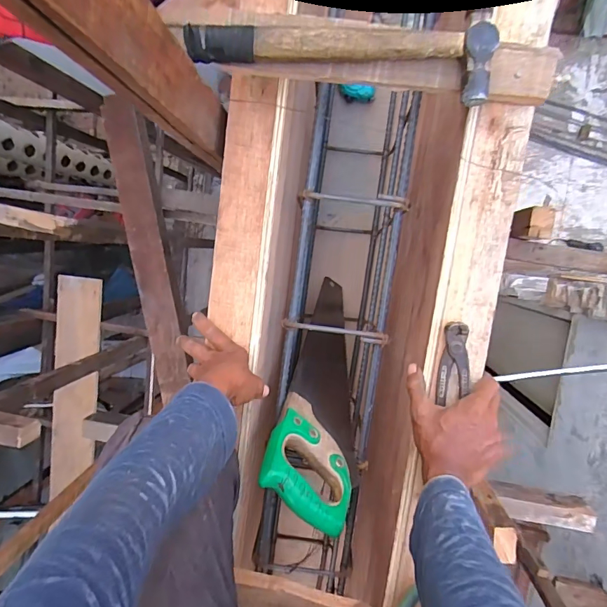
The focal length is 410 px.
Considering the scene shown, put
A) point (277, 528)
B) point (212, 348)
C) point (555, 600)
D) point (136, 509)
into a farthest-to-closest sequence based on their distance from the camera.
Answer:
point (555, 600) > point (277, 528) > point (212, 348) > point (136, 509)

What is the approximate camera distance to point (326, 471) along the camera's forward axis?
1.682ft

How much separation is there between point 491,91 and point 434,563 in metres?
0.466

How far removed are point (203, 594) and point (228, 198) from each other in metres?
0.413

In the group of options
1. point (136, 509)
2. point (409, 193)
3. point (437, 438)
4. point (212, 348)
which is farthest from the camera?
point (409, 193)

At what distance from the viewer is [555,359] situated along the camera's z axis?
249.2 cm

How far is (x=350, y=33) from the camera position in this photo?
0.402 m

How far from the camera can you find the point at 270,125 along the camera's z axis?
48.5 cm

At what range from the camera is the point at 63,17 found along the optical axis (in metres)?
0.223

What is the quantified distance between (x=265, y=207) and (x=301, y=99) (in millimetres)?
177

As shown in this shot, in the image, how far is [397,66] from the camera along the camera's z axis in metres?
0.427

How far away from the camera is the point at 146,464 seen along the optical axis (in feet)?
1.009

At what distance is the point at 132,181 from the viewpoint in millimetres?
884

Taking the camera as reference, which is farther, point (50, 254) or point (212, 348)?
point (50, 254)

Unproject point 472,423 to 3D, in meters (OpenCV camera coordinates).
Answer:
(0.183, 0.130, 0.444)

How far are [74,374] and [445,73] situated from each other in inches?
69.45

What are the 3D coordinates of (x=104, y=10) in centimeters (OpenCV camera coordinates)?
(-12.2, -18.0, 25.1)

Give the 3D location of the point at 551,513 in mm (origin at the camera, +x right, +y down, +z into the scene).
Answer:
(551, 465, 908)

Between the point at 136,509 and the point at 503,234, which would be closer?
the point at 136,509

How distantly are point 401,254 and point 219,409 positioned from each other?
0.591 meters

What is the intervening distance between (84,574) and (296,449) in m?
0.310

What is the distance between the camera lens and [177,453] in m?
0.329

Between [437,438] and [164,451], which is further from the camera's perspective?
[437,438]
